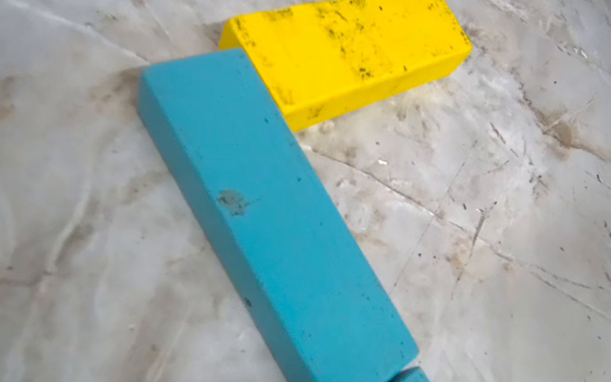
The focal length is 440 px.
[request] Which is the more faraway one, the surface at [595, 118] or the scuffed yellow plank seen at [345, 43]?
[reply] The surface at [595, 118].
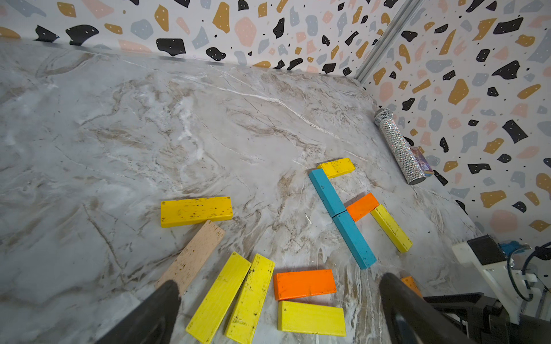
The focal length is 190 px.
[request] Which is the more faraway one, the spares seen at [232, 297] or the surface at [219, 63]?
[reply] The surface at [219, 63].
